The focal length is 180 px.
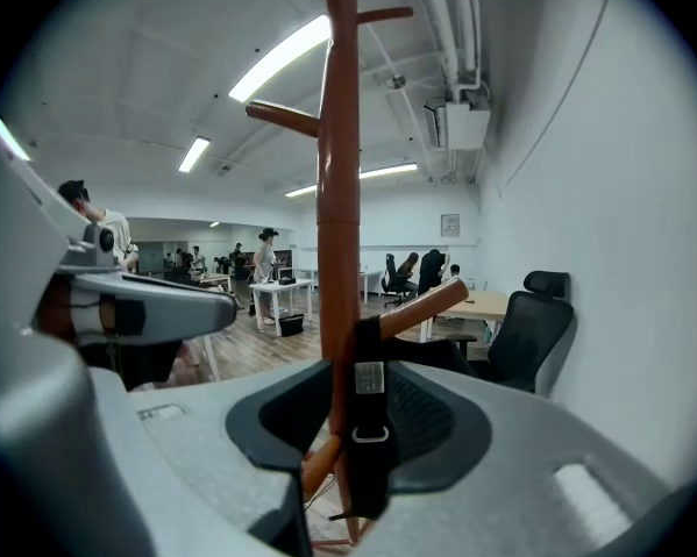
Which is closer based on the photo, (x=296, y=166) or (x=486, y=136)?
(x=486, y=136)

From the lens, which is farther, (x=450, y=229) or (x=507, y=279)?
(x=450, y=229)

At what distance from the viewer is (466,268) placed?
3.779 meters

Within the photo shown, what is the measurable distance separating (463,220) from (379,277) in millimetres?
2701

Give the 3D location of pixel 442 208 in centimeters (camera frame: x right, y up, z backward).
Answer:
(232.2, 173.4, -382.0)

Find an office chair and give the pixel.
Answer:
(532, 322)

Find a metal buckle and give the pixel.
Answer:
(368, 381)

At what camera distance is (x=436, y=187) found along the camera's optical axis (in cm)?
378.4

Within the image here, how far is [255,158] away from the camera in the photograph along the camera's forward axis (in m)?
3.310

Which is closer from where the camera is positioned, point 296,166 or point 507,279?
point 507,279

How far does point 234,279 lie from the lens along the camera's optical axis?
5713 mm

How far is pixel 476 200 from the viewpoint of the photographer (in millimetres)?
3394

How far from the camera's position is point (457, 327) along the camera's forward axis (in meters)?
2.642

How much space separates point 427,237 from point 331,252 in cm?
459.6

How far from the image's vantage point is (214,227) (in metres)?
5.273

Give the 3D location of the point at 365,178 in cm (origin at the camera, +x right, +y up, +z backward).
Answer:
(42.4, 257.3, -411.5)

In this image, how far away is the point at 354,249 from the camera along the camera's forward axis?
0.125m

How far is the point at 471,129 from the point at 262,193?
17.650 ft

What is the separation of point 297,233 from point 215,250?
304.2cm
